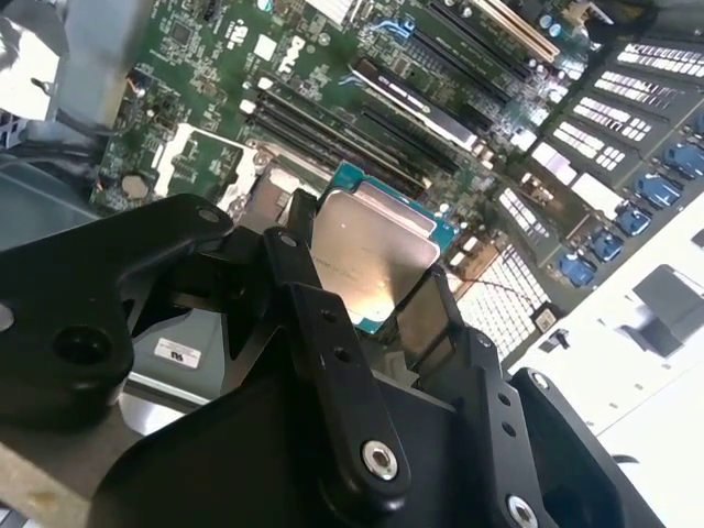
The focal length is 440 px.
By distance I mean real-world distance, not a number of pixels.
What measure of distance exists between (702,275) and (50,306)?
0.538 m

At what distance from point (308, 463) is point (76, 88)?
0.371 m

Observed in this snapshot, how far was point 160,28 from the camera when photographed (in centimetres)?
29.7

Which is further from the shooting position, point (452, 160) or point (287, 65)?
point (452, 160)

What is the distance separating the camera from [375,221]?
0.135 meters

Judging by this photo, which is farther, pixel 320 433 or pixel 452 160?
pixel 452 160

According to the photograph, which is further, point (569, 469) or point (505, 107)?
point (505, 107)

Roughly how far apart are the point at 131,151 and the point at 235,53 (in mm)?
115

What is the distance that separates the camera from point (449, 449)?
0.080 meters

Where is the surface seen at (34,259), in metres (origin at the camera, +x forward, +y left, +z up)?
(0.070, 0.051, 0.001)

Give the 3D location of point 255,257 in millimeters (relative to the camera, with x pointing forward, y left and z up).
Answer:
(108, 24, 1)

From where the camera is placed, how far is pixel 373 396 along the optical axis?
0.073m

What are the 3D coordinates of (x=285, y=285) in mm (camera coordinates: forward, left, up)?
(91, 14, -5)

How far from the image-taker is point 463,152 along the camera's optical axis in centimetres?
27.9

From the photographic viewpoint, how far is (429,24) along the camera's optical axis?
29.8 centimetres

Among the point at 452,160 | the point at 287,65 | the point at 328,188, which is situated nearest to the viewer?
the point at 328,188

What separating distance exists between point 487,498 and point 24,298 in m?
0.075

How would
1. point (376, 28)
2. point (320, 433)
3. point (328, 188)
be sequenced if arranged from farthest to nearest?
1. point (376, 28)
2. point (328, 188)
3. point (320, 433)

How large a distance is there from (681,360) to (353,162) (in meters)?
0.468

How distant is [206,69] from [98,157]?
0.411 ft

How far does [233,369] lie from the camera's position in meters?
0.100

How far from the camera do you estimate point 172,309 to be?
9.7cm

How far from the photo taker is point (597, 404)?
55.0cm
